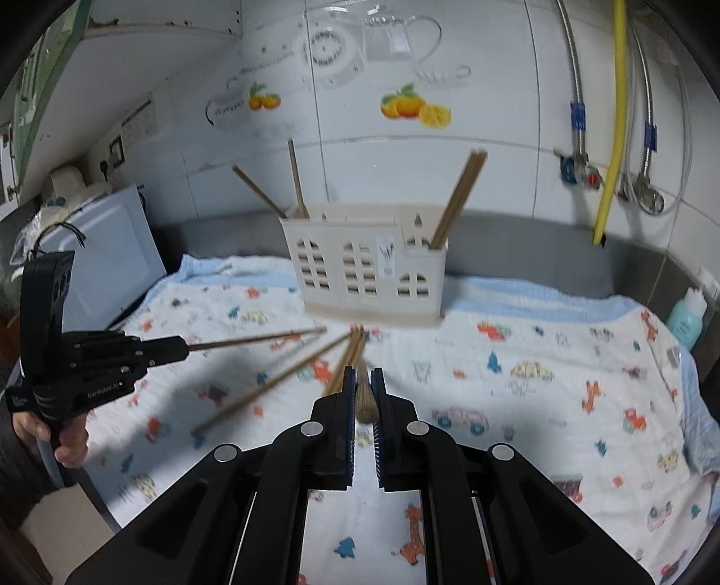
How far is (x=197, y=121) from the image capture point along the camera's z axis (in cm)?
38.7

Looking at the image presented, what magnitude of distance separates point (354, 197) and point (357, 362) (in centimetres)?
26.4

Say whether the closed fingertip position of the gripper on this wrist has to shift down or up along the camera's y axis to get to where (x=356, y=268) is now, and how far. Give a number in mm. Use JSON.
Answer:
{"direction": "up", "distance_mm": 80}

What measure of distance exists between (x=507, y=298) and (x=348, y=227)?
0.26m

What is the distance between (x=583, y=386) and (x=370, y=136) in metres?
0.44

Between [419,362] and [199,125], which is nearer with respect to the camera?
[419,362]

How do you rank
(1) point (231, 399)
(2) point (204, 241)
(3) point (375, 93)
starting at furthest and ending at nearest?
(2) point (204, 241), (3) point (375, 93), (1) point (231, 399)

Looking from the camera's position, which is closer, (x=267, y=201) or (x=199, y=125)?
(x=267, y=201)

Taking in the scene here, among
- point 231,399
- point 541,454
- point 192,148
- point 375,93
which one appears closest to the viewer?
point 541,454

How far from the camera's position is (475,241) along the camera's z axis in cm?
38.0

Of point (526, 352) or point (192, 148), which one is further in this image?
point (192, 148)

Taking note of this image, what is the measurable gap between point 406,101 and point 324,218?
211mm

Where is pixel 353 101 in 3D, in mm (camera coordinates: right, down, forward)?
(-8, -301, 326)

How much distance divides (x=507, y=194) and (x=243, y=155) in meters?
0.45

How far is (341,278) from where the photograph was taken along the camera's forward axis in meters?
0.33

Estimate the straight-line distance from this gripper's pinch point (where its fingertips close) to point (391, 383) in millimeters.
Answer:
163

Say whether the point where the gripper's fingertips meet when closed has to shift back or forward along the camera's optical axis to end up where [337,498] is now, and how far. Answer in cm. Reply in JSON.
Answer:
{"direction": "forward", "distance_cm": 5.8}

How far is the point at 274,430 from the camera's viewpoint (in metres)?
0.25

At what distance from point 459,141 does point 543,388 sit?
1.108 ft

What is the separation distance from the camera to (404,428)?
0.248 feet

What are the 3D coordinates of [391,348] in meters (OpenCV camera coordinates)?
(0.038, 0.050, 0.323)

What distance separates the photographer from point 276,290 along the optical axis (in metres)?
0.46

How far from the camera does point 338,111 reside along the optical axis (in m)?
0.34

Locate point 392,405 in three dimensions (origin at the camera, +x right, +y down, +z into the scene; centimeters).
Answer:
(1.1, 3.4, 9.0)

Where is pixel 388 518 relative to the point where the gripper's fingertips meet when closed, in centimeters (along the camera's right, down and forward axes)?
(2.2, 13.0, 4.1)

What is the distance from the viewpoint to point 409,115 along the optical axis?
1.050 feet

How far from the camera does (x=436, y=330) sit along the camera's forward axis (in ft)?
1.12
